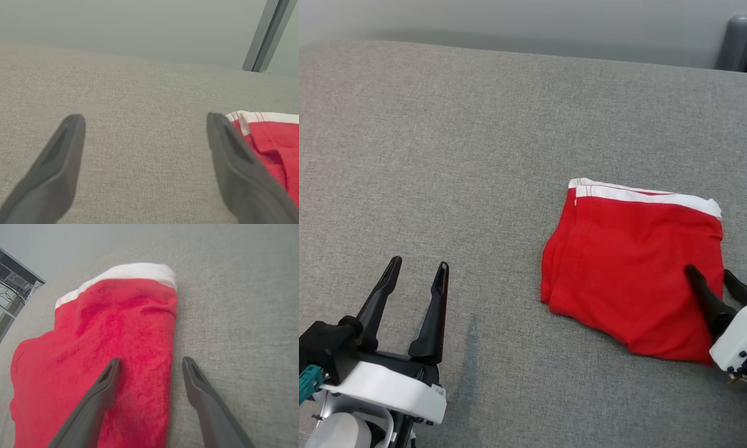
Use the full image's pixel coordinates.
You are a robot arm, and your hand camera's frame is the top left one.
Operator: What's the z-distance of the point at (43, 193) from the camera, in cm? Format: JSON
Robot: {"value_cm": 7.0}
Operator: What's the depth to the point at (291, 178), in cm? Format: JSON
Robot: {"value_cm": 20.5}
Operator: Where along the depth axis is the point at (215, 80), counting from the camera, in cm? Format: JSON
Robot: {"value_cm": 40.2}
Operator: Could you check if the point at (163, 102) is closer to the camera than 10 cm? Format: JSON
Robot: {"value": false}
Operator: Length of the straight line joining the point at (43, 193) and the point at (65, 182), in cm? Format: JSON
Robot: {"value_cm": 0.9}
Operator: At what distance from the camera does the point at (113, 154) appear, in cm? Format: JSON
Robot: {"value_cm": 25.2}
